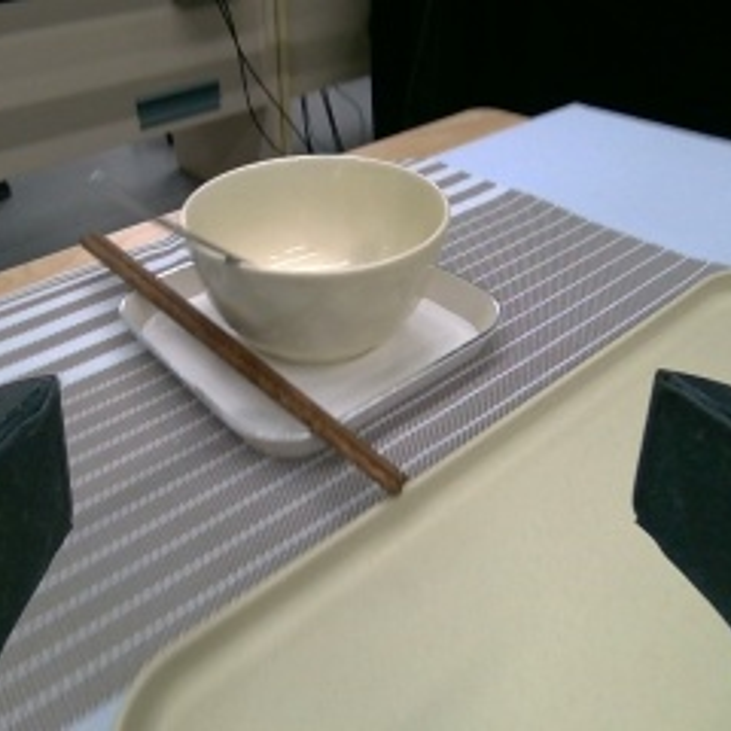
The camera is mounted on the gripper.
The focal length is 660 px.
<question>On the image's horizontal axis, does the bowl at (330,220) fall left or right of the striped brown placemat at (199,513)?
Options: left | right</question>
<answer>right</answer>
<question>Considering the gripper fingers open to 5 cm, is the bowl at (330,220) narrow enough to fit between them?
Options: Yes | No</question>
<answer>No</answer>
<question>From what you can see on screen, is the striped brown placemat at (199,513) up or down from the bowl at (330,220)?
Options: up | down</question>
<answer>down</answer>
